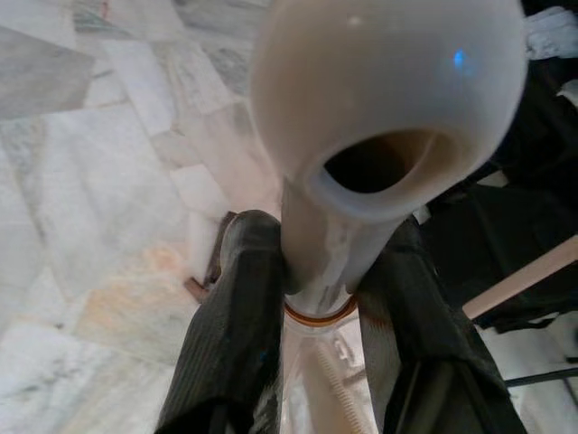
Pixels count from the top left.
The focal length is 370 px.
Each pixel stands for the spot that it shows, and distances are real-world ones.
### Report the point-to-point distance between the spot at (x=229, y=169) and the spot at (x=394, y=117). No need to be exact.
0.96 m

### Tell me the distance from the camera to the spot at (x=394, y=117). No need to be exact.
0.07 m

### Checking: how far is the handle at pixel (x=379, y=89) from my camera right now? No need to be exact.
0.06 m

